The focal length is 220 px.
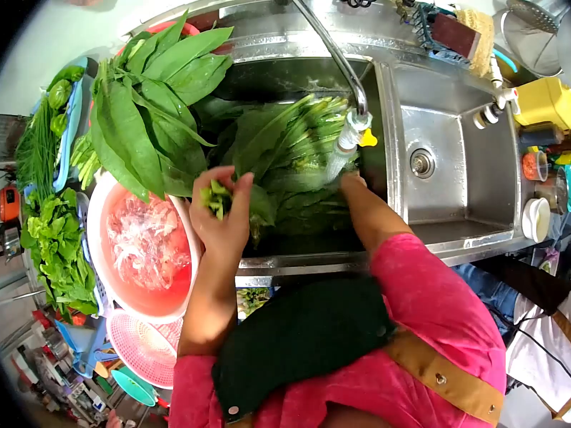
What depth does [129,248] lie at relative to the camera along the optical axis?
0.367 metres

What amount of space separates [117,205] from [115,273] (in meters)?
0.157

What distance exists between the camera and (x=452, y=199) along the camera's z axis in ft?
2.209

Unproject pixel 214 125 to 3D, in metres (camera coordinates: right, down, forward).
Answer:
(-0.210, -0.255, 0.578)

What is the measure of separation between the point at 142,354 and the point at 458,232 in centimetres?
131.7

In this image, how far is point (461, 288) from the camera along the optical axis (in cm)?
17.2

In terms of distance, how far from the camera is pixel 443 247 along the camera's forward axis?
1.441 ft

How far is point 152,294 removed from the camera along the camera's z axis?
39.1 centimetres

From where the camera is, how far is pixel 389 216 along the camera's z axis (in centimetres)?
33.4

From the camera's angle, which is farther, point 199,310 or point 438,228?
point 438,228

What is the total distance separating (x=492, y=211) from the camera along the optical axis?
0.585m

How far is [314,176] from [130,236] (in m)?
0.525

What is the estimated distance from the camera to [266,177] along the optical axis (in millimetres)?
648

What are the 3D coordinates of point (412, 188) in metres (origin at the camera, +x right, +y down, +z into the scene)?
(0.451, -0.094, 0.689)

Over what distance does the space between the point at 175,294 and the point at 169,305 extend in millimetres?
39

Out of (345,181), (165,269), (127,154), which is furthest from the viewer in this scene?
(345,181)

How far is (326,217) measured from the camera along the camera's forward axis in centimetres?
65.8

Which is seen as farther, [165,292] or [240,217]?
[165,292]

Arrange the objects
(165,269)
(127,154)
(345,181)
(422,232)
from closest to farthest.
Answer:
(127,154)
(165,269)
(345,181)
(422,232)

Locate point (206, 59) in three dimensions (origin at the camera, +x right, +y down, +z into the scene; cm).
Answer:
(-14.7, -27.0, 29.9)

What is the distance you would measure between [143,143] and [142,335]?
70.0 cm

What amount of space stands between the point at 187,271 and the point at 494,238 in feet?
2.614

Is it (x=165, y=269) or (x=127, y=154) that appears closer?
(x=127, y=154)
